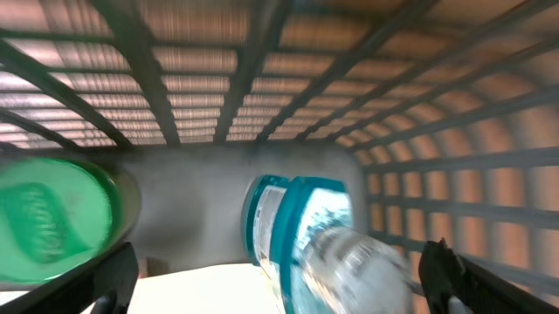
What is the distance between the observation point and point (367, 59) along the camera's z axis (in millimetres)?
106

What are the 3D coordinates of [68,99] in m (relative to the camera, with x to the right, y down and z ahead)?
(-0.091, -0.025, 0.121)

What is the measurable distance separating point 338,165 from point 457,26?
0.203 meters

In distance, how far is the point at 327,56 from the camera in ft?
0.330

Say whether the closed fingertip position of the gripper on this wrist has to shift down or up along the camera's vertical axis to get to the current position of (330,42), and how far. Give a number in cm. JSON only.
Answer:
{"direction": "up", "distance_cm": 7.1}

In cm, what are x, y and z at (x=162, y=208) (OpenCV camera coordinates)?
(-9.9, 4.3, 23.9)

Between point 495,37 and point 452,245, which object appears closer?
point 495,37

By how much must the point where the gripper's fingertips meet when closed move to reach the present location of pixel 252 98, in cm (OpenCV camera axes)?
(-1.3, -6.4, 4.7)

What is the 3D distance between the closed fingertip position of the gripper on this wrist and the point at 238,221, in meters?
0.167

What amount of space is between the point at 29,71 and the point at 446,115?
0.661ft

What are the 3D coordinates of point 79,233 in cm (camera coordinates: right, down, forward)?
(-10.6, 4.0, 14.9)

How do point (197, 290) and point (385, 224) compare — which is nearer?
point (197, 290)

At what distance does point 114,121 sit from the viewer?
0.161m

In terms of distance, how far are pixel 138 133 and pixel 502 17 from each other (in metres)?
0.196

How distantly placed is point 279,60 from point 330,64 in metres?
0.021

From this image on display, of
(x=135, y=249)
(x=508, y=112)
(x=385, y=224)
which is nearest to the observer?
(x=508, y=112)

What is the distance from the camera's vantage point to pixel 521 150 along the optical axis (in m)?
0.150

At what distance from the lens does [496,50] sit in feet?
0.349

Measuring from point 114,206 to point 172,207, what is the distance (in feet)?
0.268

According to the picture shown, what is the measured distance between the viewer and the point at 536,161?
147 mm

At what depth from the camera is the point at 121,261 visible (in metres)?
0.087

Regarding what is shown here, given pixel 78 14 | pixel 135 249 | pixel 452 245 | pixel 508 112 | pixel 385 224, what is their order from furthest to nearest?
pixel 385 224, pixel 135 249, pixel 452 245, pixel 508 112, pixel 78 14

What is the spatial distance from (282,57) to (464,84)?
0.100 metres

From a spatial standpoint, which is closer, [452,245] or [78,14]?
[78,14]

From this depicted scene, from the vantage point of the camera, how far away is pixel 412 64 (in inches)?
4.48

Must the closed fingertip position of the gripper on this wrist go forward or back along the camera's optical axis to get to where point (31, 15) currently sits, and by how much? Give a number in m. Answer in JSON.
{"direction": "back", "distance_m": 0.030}

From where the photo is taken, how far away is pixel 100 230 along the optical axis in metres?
0.152
